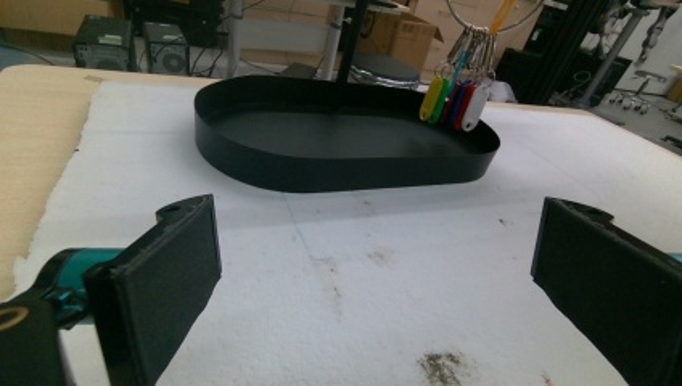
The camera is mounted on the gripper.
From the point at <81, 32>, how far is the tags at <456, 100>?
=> 1.624 m
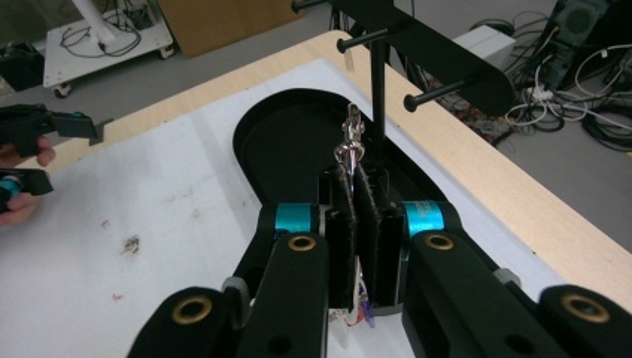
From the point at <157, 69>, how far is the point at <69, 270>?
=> 1.693 m
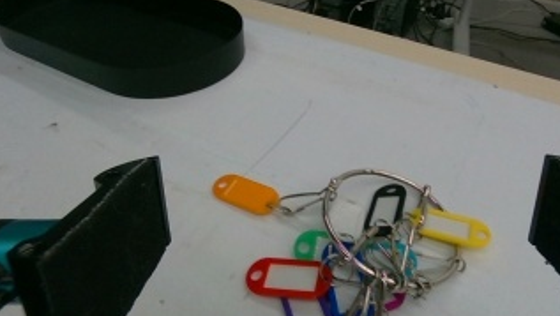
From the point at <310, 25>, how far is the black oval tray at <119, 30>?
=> 0.219 m
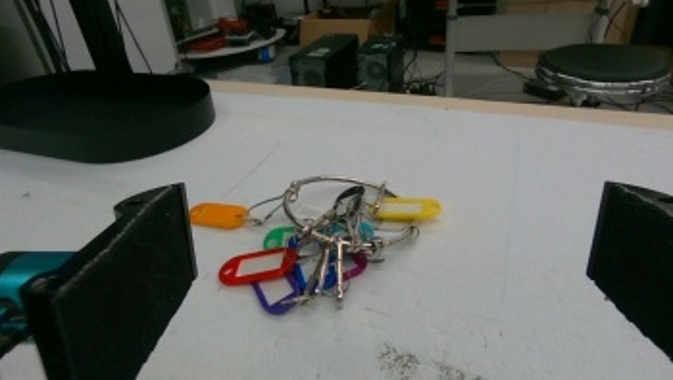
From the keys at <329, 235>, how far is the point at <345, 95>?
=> 0.332 m
